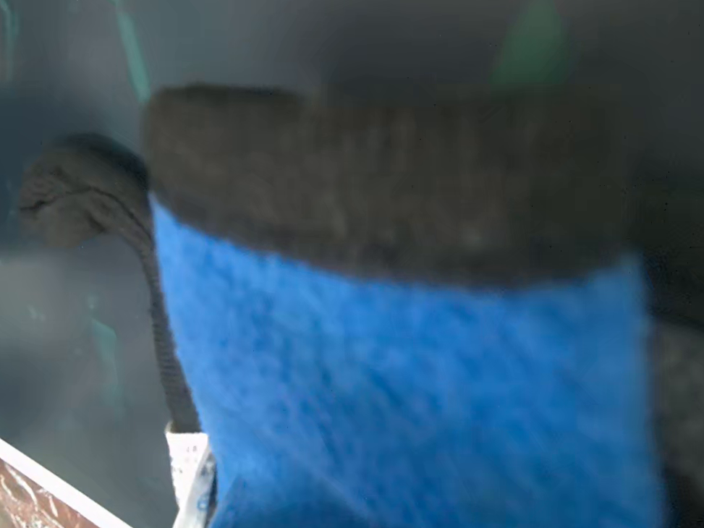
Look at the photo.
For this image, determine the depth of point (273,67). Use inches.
3.2
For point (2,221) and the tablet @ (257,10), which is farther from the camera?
point (2,221)
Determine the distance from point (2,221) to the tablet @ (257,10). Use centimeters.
8.8
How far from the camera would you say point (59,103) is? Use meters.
0.097
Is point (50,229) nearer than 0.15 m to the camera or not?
yes
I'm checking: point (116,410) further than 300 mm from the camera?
no
